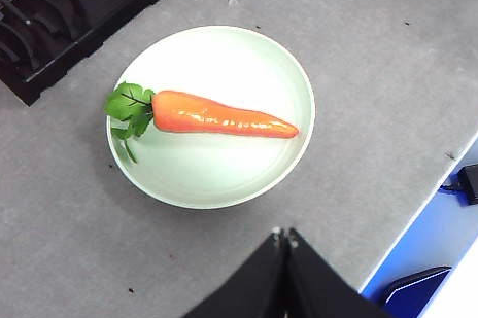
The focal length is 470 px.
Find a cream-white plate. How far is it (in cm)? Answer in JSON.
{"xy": [226, 64], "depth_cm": 49.4}
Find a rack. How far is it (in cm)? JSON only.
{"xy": [31, 35], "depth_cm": 49.6}
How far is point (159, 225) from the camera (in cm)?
43.5
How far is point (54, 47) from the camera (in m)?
0.49
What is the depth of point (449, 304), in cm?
38.0
